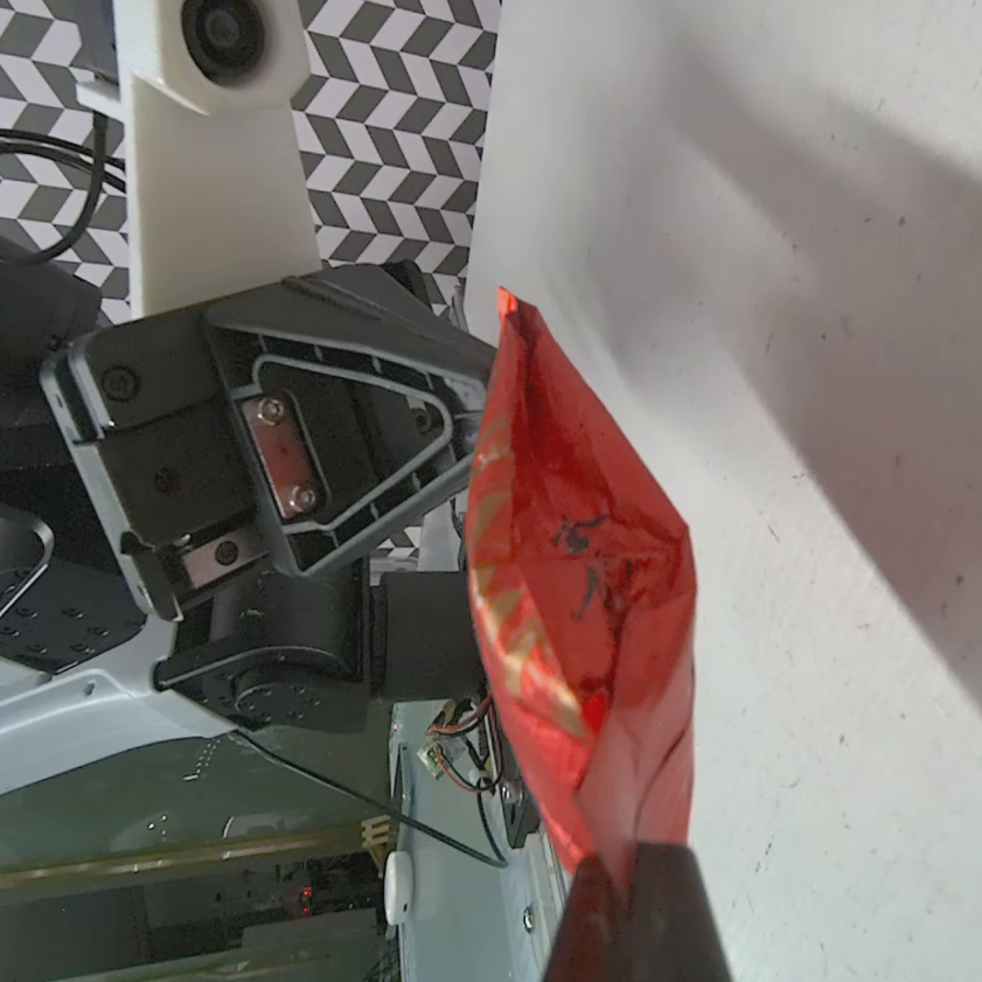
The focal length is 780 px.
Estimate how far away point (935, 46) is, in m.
0.133
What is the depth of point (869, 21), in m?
0.148
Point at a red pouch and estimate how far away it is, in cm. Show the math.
Location: (578, 541)
Endpoints: (472, 600), (694, 574)
Apparent size = √((694 − 472)² + (600 − 574)²) = 224 px
True size ≈ 3.2 cm
Depth = focal length × true size / apparent size = 780 × 3.2 / 224 = 11.1 cm
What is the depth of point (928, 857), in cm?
13.1
